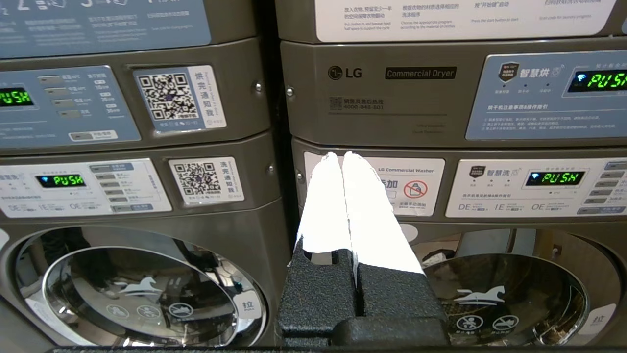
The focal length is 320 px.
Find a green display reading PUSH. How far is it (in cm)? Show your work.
Location: (70, 180)
Endpoints: (39, 182), (83, 180)
Apparent span = sqrt((83 - 39)**2 + (182 - 180)**2) = 44 px
True span ~ 7.1 cm
Distance from the camera = focal length * true span / apparent span = 320 * 7.1 / 44 = 51.6 cm
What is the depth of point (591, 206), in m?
0.480
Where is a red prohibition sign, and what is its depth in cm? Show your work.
Location: (417, 189)
Endpoints: (403, 189), (427, 189)
Apparent span = 427 - 403 = 24 px
True span ~ 3.5 cm
Distance from the camera = focal length * true span / apparent span = 320 * 3.5 / 24 = 46.7 cm
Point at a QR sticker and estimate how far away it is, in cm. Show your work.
Location: (166, 89)
Endpoints: (145, 99), (192, 94)
Apparent span = sqrt((192 - 145)**2 + (99 - 94)**2) = 47 px
True span ~ 6.3 cm
Distance from the camera = focal length * true span / apparent span = 320 * 6.3 / 47 = 42.9 cm
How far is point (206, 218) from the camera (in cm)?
55.7
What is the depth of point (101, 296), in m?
0.721
